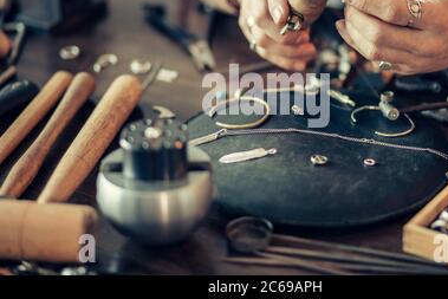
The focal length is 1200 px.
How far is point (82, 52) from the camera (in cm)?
95.9
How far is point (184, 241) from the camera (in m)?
0.701
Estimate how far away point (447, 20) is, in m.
0.796
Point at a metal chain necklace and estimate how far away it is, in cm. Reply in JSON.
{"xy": [317, 132], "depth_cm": 79.5}
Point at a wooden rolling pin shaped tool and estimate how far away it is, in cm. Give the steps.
Location: (93, 138)
Edges: (49, 201), (135, 77)
Span in the image = √((135 − 49)² + (201 − 77)²) = 151 px
Physical span ≈ 9.8 cm
Distance from the camera = focal length × physical span / span in the image = 1200 × 9.8 / 151 = 77.9 cm
